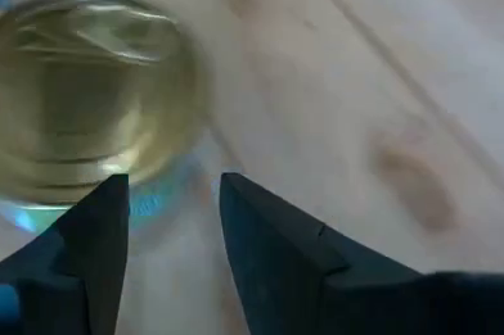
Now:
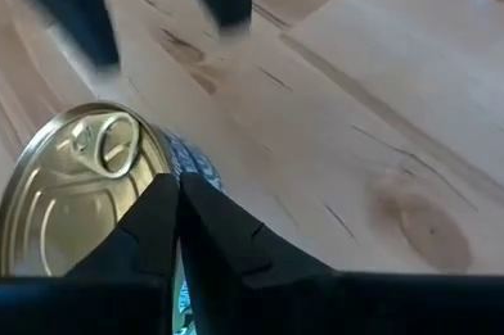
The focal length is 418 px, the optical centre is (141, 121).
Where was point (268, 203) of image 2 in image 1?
[270, 128]
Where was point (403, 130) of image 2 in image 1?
[419, 98]
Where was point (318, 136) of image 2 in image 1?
[335, 83]
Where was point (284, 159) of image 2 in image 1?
[297, 94]
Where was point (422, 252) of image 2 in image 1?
[410, 207]
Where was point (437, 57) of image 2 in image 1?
[469, 45]
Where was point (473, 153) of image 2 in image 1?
[481, 135]
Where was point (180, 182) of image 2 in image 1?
on the gripper
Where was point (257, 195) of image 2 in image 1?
[261, 119]
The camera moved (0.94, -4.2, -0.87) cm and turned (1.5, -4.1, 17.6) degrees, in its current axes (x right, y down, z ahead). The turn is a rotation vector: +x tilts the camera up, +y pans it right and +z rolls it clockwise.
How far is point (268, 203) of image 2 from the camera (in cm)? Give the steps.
Match in image 1: (270, 128)
Lens distortion: small
Without the rotation = (270, 128) rotated by (-1.5, 4.1, -17.6) degrees = (301, 94)
Disparity in y = 94 − 203 = -109 px
Pixels from centre = 94 − 121 = -27 px
Depth = (focal length × move down − pixels from centre × move ahead) / disparity = (418 × (-4.2) − (-27) × (-0.87)) / (-109) = (-1755.6 − 23.49) / (-109) = -1779.09 / (-109) = 16.3 cm
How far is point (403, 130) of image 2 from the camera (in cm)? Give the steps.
Match in image 1: (419, 98)
Lens distortion: small
Without the rotation = (419, 98) rotated by (-1.5, 4.1, -17.6) degrees = (443, 16)
Disparity in y = 16 − 130 = -114 px
Pixels from centre = 16 − 121 = -105 px
Depth = (focal length × move down − pixels from centre × move ahead) / disparity = (418 × (-4.2) − (-105) × (-0.87)) / (-114) = (-1755.6 − 91.35) / (-114) = -1846.95 / (-114) = 16.2 cm
